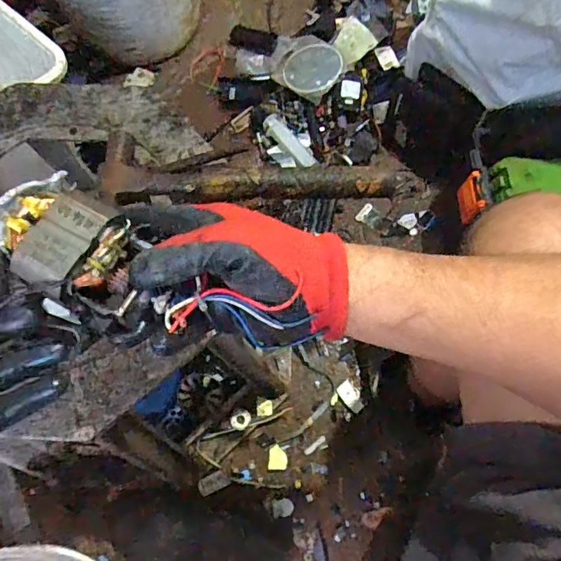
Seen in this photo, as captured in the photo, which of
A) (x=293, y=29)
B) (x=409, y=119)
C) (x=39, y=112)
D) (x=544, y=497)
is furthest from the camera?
(x=293, y=29)

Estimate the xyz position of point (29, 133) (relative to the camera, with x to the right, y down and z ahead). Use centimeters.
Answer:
(-28.5, -16.7, 56.6)

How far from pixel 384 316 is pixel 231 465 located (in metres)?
0.550

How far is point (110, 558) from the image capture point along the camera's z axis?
732 mm

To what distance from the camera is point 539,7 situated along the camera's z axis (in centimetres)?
58.7

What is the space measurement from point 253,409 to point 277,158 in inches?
17.92

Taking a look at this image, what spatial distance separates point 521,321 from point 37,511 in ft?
2.504

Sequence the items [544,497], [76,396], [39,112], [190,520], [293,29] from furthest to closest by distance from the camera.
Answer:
[293,29]
[190,520]
[39,112]
[76,396]
[544,497]

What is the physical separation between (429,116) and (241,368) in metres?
0.528

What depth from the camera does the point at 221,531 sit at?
28.87 inches

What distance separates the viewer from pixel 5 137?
1.861ft

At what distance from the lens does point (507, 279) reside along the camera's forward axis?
28.8 centimetres

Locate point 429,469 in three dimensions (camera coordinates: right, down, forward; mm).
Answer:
(223, 282, 745)

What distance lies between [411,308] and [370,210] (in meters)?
0.618

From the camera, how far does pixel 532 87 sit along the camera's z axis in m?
0.712

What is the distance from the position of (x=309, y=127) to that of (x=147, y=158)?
0.467 m

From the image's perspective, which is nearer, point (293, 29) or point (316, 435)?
point (316, 435)

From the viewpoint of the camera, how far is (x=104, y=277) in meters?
0.293

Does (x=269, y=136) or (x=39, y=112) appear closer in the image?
(x=39, y=112)

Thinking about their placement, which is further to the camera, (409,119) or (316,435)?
(409,119)

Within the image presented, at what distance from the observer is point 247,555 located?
0.731 metres

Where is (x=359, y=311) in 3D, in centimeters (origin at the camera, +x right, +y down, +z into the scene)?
(4.8, 1.9, 30.2)

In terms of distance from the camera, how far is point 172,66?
1.030 metres
